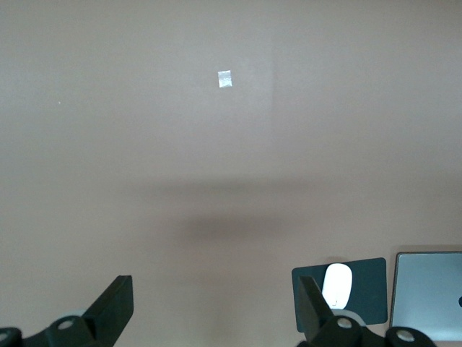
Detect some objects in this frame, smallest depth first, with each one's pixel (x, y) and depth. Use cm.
1. silver tape piece: [224, 77], 53.6 cm
2. white computer mouse: [337, 284], 60.1 cm
3. silver laptop: [427, 295], 61.7 cm
4. dark mouse pad: [368, 296], 62.2 cm

